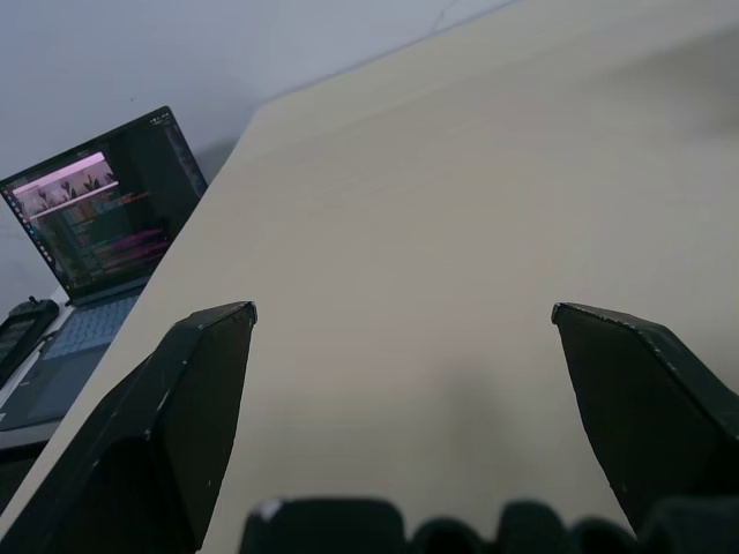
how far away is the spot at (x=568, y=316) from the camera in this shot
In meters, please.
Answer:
0.10 m.
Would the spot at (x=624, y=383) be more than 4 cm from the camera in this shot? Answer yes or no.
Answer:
Yes
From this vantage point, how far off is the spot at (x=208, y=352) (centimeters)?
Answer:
The depth is 8 cm.
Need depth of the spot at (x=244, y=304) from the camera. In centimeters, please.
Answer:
That's 10 cm.
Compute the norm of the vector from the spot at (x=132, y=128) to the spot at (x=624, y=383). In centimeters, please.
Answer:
~75 cm
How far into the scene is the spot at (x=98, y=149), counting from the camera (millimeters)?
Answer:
678 mm.
